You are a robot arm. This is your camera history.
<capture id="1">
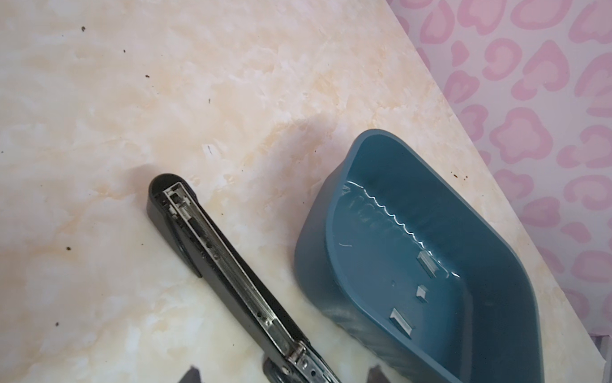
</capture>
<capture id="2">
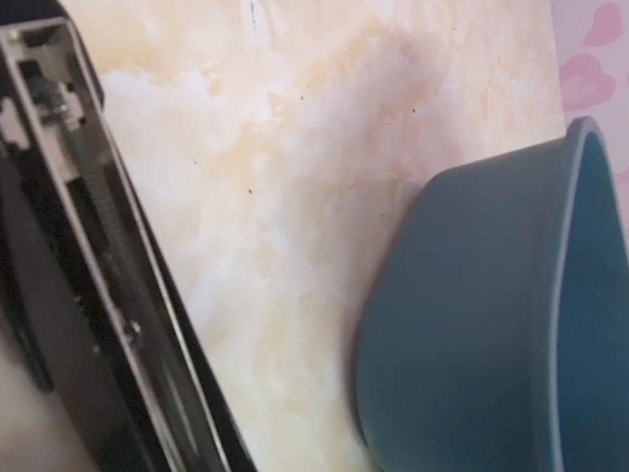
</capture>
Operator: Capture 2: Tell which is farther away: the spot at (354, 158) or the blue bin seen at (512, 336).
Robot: The spot at (354, 158)
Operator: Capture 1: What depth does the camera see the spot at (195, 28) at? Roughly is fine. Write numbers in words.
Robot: Two hundred ninety-seven millimetres
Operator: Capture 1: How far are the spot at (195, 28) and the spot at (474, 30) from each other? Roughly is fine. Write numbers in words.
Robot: Four hundred eighty-five millimetres
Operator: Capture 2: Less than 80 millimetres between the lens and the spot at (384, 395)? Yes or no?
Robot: No
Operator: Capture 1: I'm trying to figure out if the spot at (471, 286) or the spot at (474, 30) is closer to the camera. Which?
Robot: The spot at (471, 286)
